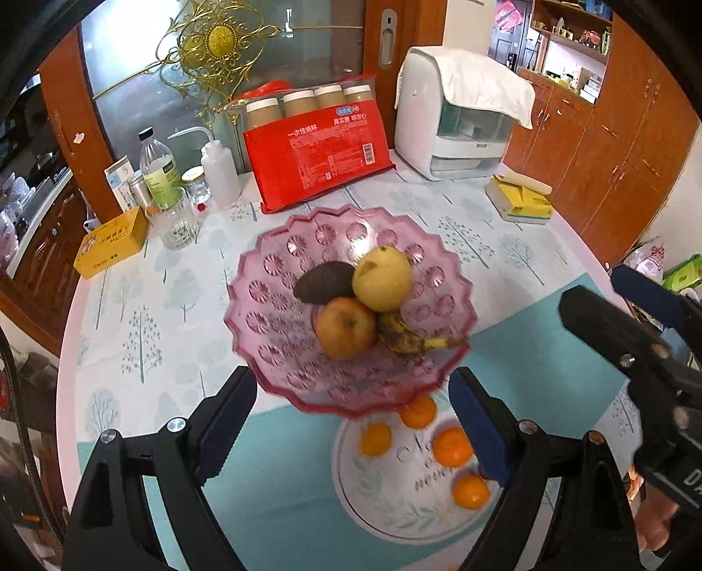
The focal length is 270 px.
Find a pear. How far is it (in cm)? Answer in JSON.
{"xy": [383, 278], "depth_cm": 27.2}
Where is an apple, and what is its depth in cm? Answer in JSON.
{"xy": [345, 327], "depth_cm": 27.5}
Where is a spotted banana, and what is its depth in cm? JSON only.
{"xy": [406, 337], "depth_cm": 27.6}
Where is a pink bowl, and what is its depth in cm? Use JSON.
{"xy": [272, 308], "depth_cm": 31.5}
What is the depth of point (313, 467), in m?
0.24
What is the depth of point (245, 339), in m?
0.26
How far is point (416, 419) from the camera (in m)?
0.25
